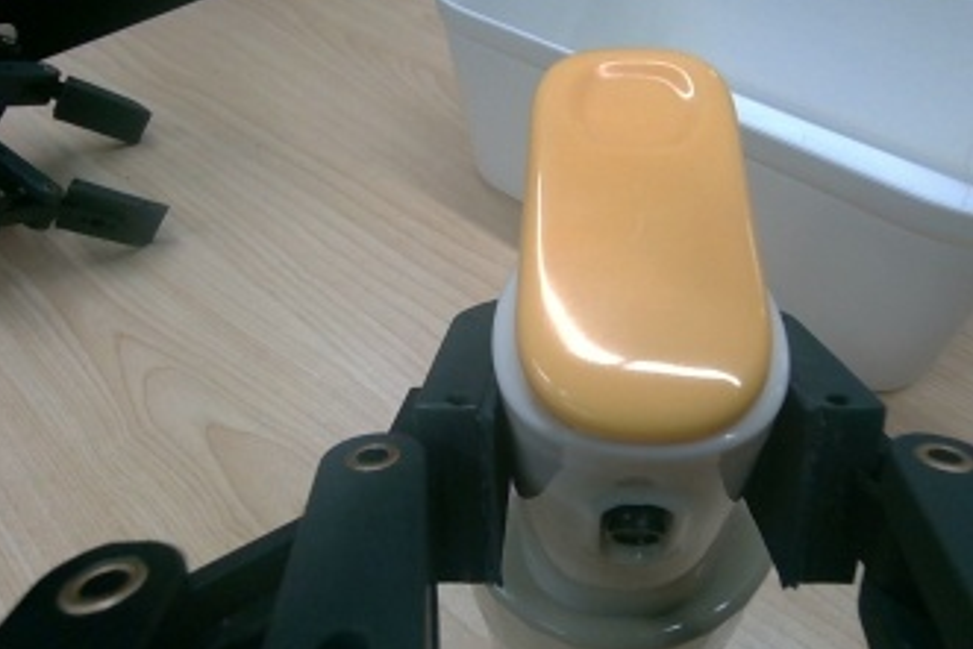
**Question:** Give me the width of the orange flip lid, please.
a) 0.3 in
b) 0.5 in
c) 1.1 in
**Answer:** c

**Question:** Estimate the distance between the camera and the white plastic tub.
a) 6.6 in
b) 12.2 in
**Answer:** b

